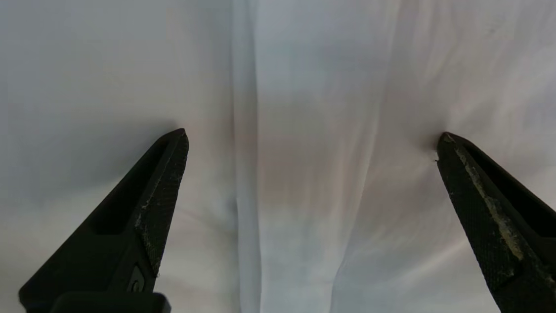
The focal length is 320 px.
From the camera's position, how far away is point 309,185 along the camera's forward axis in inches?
5.72

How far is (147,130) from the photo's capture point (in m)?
0.131

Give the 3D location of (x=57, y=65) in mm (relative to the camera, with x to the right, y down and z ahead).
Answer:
(-77, -32, 114)

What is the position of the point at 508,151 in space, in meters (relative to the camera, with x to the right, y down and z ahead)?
(0.101, -0.002, 0.133)

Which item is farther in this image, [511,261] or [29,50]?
[29,50]

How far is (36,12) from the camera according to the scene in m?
0.105

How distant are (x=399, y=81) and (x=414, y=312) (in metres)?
0.134

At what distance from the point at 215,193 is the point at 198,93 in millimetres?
49

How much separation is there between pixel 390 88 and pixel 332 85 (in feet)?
0.079

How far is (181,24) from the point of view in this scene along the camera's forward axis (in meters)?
0.113

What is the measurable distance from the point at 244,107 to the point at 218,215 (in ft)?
0.189

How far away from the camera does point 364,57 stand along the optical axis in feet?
0.391

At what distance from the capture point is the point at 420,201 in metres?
0.144

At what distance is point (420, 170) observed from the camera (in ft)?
0.463

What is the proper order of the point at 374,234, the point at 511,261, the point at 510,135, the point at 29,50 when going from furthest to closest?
1. the point at 374,234
2. the point at 510,135
3. the point at 29,50
4. the point at 511,261

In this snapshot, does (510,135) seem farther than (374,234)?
No

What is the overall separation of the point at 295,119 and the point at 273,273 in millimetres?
89

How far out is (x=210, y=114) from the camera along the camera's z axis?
13.4 cm

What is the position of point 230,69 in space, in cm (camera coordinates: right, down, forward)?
(-1.8, -3.4, 12.4)

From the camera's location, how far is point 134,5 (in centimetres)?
10.8

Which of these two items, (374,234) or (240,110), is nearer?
(240,110)

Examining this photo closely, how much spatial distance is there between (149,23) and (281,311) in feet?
0.534

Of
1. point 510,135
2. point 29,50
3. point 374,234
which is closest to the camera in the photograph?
point 29,50
